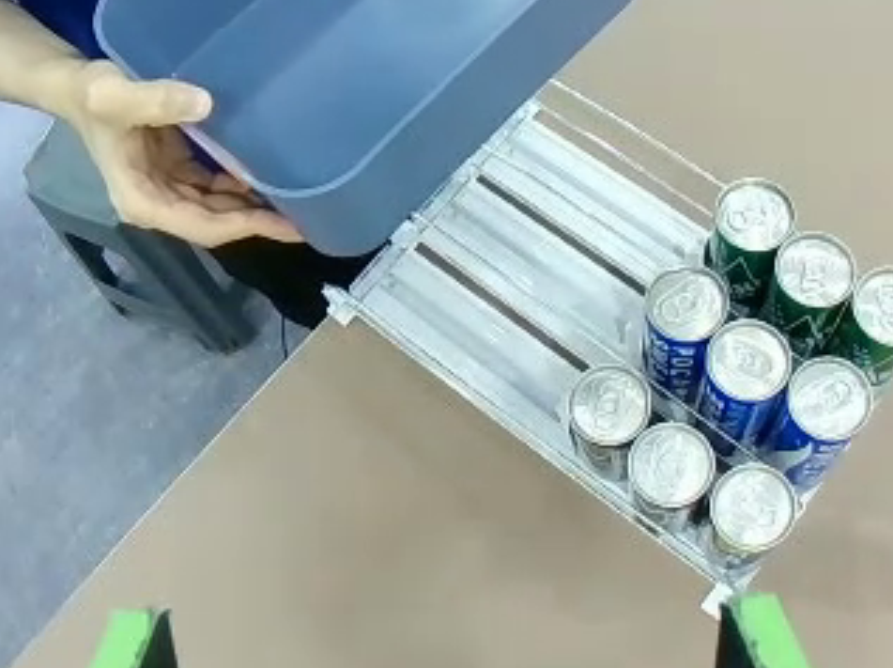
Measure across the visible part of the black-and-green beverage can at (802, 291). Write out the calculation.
True size ≈ 4.6 cm
Endpoints: (772, 276), (838, 309)
Size in the image = √((838 − 772)² + (309 − 276)²) = 74 px
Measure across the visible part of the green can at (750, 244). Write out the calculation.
True size ≈ 4.3 cm
Endpoints: (712, 229), (775, 254)
Size in the image = √((775 − 712)² + (254 − 229)²) = 68 px
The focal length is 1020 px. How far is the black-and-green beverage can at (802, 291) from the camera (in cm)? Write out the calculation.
Distance from the camera = focal length × true size ÷ size in the image = 1020 × 4.6 ÷ 74 = 63.4 cm
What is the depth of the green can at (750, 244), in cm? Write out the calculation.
Distance from the camera = focal length × true size ÷ size in the image = 1020 × 4.3 ÷ 68 = 64.5 cm
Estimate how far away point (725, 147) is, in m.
0.795
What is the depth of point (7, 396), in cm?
184.4
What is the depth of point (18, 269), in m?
1.960
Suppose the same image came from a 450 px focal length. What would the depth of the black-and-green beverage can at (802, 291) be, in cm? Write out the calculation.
Distance from the camera = focal length × true size ÷ size in the image = 450 × 4.6 ÷ 74 = 28.0 cm
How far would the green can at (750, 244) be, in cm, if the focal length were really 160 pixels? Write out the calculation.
Distance from the camera = focal length × true size ÷ size in the image = 160 × 4.3 ÷ 68 = 10.1 cm
